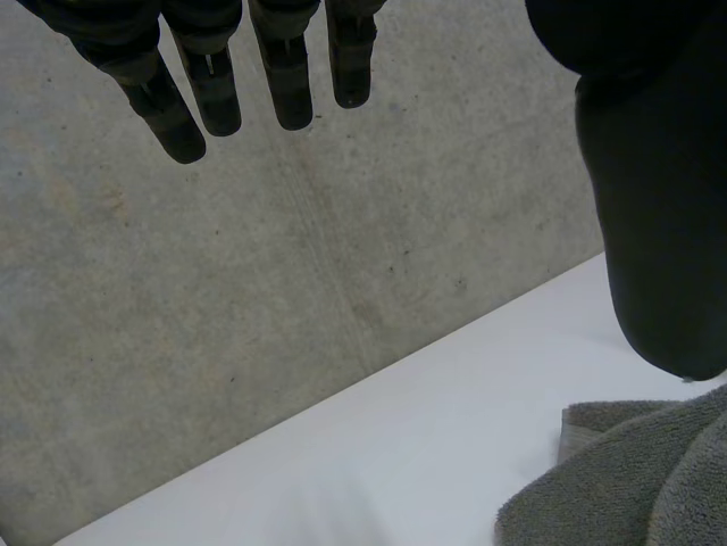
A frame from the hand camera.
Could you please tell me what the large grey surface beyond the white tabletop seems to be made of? It seems to be made of concrete.
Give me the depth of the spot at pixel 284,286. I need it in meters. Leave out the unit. 0.707
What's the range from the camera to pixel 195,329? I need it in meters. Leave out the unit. 0.671
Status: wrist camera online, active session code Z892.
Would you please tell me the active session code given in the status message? The active session code is Z892.
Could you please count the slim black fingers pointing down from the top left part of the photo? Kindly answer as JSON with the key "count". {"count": 4}
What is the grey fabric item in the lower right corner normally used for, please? Drying or wiping things
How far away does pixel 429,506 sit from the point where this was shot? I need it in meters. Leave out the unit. 0.444
